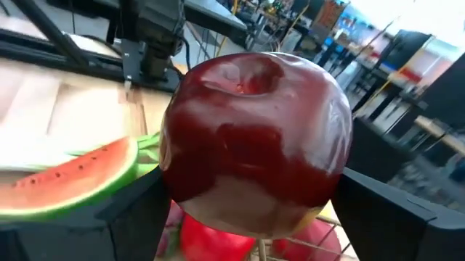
If the camera were focused on the red fruit @ (257,124), would switching to the red apple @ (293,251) mean focusing nearer?
no
Towing the red fruit @ (257,124) and the red apple away from the lens together, is the red fruit @ (257,124) the trailing one?
yes
Looking from the bottom of the picture upward, is the red fruit @ (257,124) seen later than the red apple?
yes
